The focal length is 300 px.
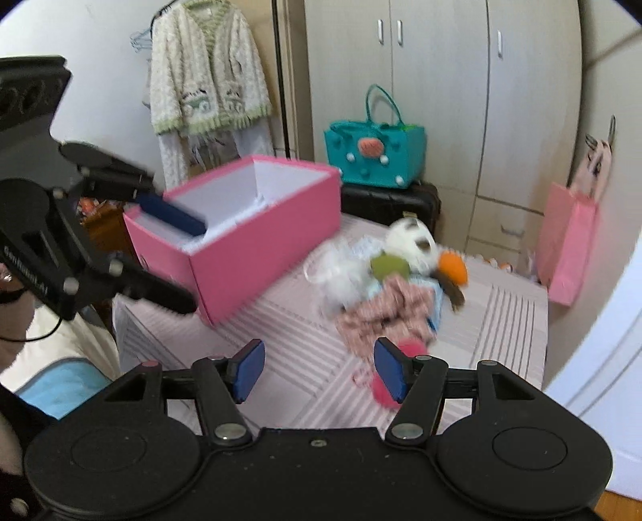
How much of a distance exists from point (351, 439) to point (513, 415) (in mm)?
40

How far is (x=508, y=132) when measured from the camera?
0.789 m

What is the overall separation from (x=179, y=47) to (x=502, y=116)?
124.4cm

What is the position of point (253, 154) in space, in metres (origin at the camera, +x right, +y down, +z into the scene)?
(-0.329, -0.637, 1.405)

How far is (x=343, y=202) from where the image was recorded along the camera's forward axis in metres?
1.032

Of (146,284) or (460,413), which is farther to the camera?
(460,413)

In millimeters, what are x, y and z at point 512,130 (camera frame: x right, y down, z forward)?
(669, -515, 776)

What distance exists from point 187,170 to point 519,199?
1375 mm

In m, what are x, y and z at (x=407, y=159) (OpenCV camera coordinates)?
(0.284, -0.384, 0.878)

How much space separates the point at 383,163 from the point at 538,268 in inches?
23.68

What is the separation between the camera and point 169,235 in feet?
1.494

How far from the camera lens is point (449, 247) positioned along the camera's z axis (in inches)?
46.15

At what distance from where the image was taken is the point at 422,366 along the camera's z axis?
0.092 meters

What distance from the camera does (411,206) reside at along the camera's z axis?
0.939 metres

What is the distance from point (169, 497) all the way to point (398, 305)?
0.971ft

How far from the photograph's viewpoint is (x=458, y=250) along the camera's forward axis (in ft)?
3.807

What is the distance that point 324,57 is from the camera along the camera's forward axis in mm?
944

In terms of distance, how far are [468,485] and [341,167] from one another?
1.064 m

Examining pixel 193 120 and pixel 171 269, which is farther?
pixel 193 120

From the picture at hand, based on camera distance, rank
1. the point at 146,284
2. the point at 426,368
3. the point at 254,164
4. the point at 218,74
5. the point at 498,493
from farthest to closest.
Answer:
the point at 218,74 → the point at 254,164 → the point at 146,284 → the point at 426,368 → the point at 498,493

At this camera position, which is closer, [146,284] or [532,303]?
[146,284]

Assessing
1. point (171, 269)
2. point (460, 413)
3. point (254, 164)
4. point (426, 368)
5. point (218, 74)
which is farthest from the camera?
point (218, 74)

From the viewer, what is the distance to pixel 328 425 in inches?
9.71
